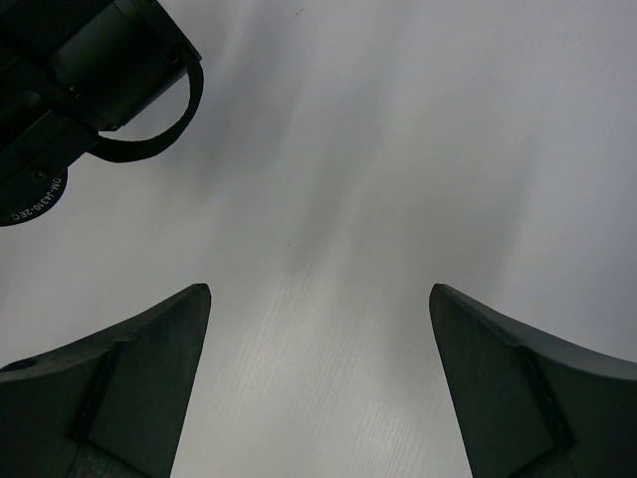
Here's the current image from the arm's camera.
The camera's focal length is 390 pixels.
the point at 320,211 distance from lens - 29.1 cm
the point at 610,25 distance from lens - 25.5 cm
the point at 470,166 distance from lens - 26.7 cm
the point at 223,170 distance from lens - 31.3 cm
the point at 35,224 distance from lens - 35.6 cm
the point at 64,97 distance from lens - 14.5 cm
